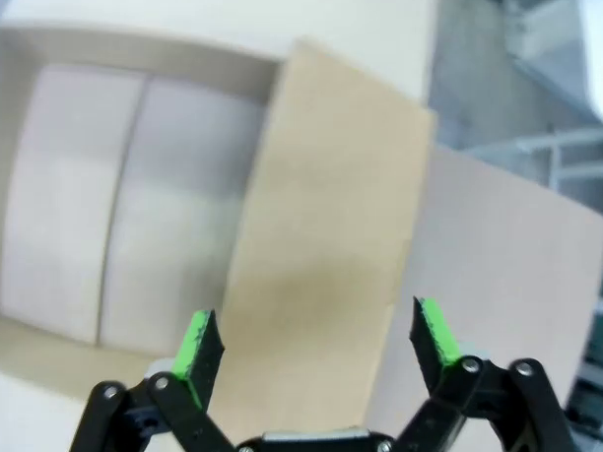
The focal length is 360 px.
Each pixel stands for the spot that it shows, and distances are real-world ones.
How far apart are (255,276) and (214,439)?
123 millimetres

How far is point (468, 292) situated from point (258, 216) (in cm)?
30.0

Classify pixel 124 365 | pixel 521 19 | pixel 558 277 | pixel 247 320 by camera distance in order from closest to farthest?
1. pixel 247 320
2. pixel 124 365
3. pixel 558 277
4. pixel 521 19

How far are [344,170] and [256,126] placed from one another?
5.46 inches

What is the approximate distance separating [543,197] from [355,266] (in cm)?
34.6

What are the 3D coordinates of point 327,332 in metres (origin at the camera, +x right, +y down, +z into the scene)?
(0.017, 0.067, 0.221)

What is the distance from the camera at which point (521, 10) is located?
1.33 m

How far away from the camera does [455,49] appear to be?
1.34m

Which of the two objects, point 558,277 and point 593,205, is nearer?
point 558,277

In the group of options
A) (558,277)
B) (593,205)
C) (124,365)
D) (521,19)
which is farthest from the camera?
(593,205)

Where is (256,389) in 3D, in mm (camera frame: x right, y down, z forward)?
(-28, 100, 204)

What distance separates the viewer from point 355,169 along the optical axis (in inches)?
8.46

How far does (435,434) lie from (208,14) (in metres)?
0.26

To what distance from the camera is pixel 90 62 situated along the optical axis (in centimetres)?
27.2

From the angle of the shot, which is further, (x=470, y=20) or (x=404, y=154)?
(x=470, y=20)

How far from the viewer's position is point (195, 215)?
0.31 metres

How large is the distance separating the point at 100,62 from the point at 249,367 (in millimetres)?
290

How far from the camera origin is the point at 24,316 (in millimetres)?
272

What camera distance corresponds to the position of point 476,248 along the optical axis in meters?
0.38

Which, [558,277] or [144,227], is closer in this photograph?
[144,227]

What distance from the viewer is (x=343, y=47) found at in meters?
0.23

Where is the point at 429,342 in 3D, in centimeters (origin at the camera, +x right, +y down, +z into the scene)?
(4.5, 4.1, 11.6)

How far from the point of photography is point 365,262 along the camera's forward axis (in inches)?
8.91
